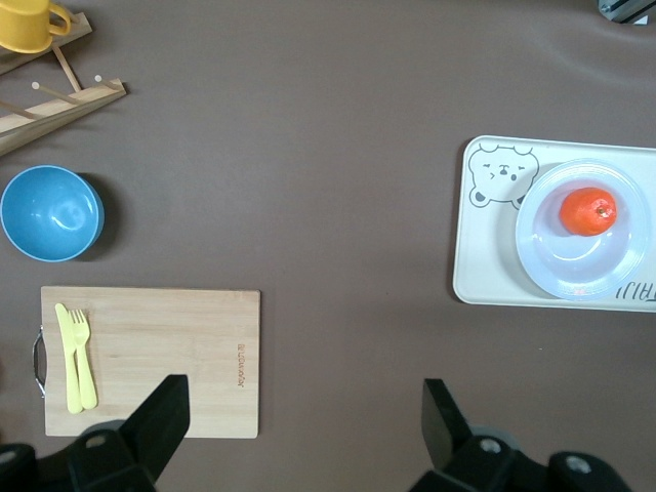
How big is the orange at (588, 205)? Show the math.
True span ~ 7.5 cm
Edge pixels: (588, 187), (588, 236)
Span in the image = 236 - 187 = 49 px
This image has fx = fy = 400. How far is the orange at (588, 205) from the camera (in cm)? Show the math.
Depth = focal length * true span / span in the image = 400 * 7.5 / 49 = 61.2 cm
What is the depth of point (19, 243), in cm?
55.4
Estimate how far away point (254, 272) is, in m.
0.624
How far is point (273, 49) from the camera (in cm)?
59.8
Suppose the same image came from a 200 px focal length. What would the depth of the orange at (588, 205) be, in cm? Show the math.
Depth = focal length * true span / span in the image = 200 * 7.5 / 49 = 30.6 cm
